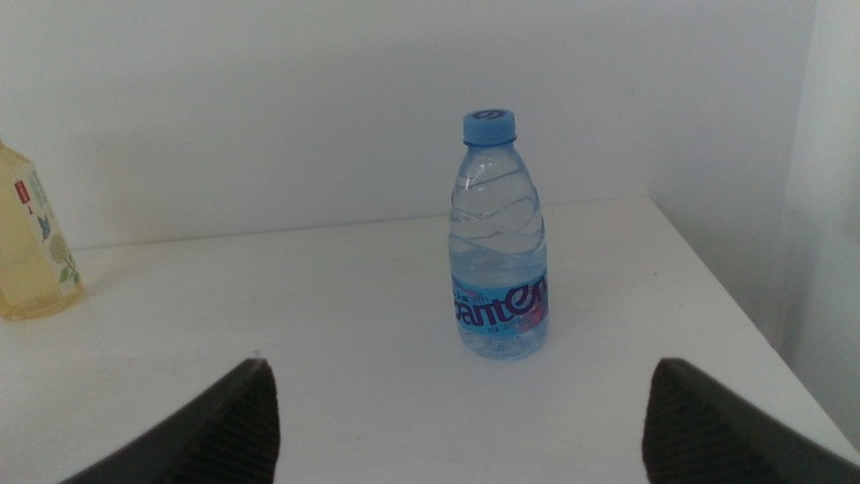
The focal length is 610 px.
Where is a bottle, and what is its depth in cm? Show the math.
Pixel: (497, 244)
Edges: (493, 109), (500, 358)
Span in pixels = √((500 - 493)² + (358 - 109)²) = 249 px
True span ≈ 16.2 cm
Depth = focal length × true span / span in pixels = 610 × 16.2 / 249 = 39.7 cm
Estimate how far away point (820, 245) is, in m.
0.57
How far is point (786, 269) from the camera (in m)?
0.64
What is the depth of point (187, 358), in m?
0.46
